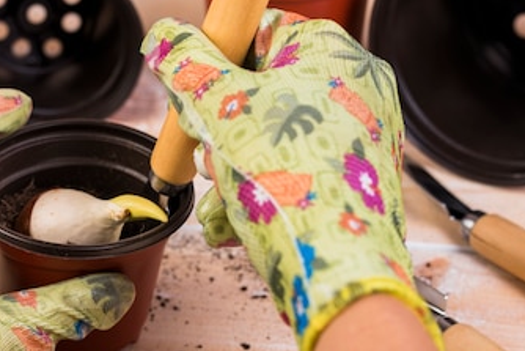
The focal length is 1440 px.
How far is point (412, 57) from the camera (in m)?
0.77
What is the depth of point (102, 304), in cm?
58.9
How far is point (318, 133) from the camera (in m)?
0.51
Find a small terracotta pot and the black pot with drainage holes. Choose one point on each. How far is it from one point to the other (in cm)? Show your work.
Small terracotta pot: at (96, 177), depth ≈ 64.9 cm
Black pot with drainage holes: at (57, 40), depth ≈ 79.8 cm
Gap in the image plane ≈ 9.0 cm
Depth gap = 79.8 - 64.9 = 14.9 cm
Straight-line distance = √(gap in the image plane² + depth gap²) = √(9.0² + 14.9²) = 17.4 cm
